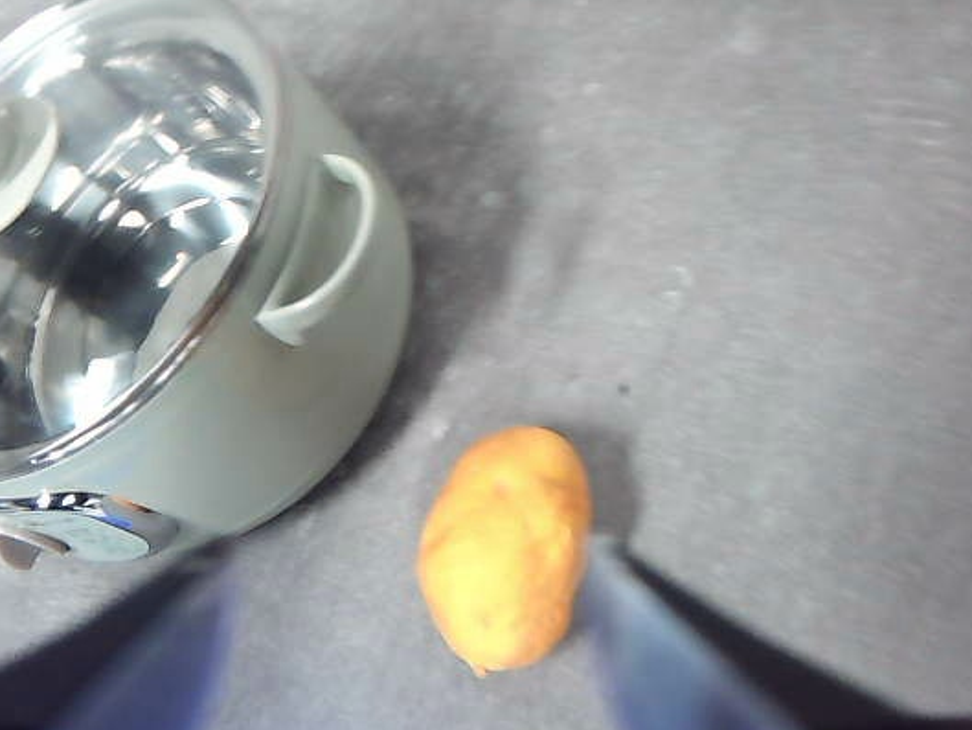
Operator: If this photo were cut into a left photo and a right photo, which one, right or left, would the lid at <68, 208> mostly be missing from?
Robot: Right
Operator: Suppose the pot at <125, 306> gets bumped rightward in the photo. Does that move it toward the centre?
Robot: Yes
